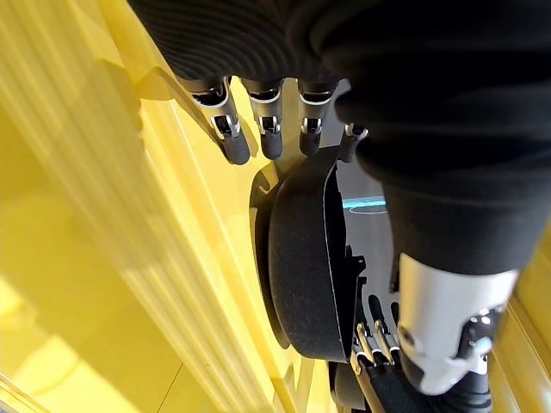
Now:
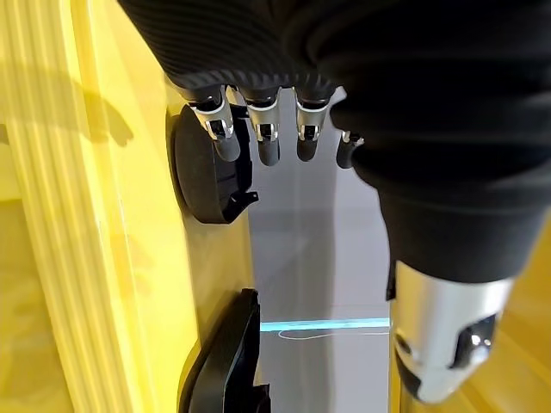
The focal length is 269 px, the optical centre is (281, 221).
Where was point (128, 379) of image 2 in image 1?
[149, 128]
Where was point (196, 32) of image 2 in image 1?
on the gripper
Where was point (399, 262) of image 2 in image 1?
on the gripper
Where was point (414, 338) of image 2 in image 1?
on the gripper
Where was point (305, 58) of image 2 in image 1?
on the gripper
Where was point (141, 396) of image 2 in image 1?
[182, 171]
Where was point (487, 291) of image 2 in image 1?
on the gripper
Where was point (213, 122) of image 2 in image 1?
on the gripper
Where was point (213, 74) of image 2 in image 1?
on the gripper
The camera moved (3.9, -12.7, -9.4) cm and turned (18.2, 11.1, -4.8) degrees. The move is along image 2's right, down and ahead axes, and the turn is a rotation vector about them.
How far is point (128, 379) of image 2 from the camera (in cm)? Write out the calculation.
Same point in image 1: (149, 128)
Lens distortion: small
Without the rotation = (149, 128) rotated by (-18.2, -11.1, 4.8) degrees = (94, 198)
Shift in y = 198 - 379 = -181 px
Pixels from centre = 198 - 221 = -23 px
Depth = (focal length * move down - pixels from centre * move ahead) / shift = (269 * (-12.7) - (-23) * (-9.4)) / (-181) = (-3416.3 - 216.2) / (-181) = -3632.5 / (-181) = 20.1 cm
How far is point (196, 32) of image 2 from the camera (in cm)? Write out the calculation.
Same point in image 1: it moves with the camera, so can't triangulate
Depth ~ 7.3 cm
